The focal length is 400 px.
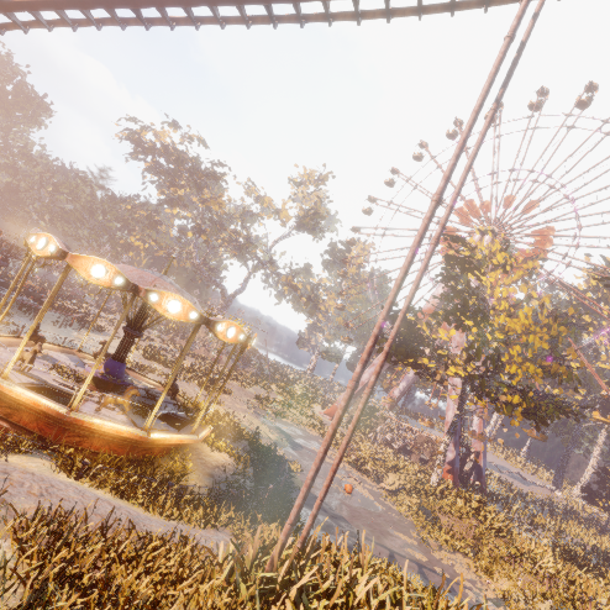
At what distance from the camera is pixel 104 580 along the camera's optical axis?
5.27 m

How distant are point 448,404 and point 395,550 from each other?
23.7 meters

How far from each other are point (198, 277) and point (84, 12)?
61479 millimetres

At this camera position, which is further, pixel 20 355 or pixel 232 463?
pixel 232 463

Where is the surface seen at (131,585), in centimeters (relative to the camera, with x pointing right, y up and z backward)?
(-246, -402, -575)

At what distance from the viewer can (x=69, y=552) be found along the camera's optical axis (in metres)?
5.53

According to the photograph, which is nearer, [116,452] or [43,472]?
[43,472]

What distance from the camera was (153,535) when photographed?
6.89 m

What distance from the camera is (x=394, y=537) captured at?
1762 cm

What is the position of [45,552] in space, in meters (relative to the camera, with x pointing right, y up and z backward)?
(-3.54, -3.40, -5.57)

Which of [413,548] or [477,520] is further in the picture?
[477,520]

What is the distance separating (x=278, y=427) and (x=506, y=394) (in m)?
16.0

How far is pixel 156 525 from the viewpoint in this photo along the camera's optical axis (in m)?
8.02

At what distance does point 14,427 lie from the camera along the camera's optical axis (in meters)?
10.4

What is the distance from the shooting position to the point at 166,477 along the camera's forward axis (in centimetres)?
1082

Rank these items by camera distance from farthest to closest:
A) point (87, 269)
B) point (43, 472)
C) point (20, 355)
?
point (20, 355) > point (87, 269) > point (43, 472)

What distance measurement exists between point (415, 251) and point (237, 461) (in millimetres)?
10219

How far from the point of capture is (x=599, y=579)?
72.6ft

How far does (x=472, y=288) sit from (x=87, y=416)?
27227 mm

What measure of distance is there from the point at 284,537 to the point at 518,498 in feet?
168

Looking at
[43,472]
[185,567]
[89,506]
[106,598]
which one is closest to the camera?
[106,598]

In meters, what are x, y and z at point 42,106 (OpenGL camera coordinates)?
(-46.34, 35.16, -72.78)

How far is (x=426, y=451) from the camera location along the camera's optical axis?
129ft
